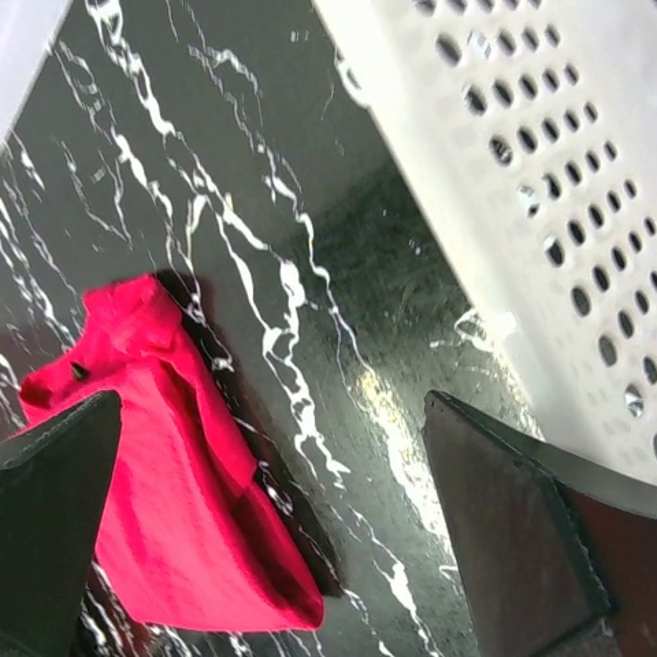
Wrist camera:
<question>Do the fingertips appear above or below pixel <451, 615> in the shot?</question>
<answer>Above.</answer>
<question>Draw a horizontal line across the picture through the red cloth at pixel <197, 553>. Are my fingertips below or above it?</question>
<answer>Above.</answer>
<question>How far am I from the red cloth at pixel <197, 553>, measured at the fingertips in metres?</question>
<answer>0.197 meters.</answer>
